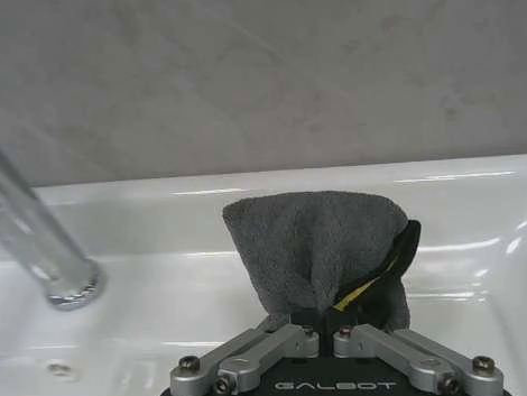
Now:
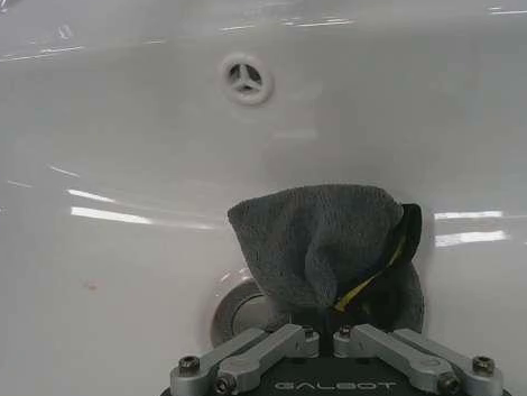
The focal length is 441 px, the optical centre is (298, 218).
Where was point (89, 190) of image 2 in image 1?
out of view
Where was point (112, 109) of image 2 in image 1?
out of view
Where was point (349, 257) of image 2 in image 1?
moved
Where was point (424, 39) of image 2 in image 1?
[128, 359]
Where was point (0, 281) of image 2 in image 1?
out of view
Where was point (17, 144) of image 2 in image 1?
out of view
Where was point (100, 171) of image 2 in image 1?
out of view
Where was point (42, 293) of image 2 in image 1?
out of view
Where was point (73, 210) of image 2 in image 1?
out of view
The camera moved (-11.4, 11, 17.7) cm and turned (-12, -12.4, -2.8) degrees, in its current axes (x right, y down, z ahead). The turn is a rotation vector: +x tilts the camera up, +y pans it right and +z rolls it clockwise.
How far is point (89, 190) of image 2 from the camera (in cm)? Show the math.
Same point in image 1: out of view, so can't triangulate
Depth by eye ≈ 29.8 cm
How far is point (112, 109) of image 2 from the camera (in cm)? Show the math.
Same point in image 1: out of view, so can't triangulate
Depth by eye ≈ 26.4 cm
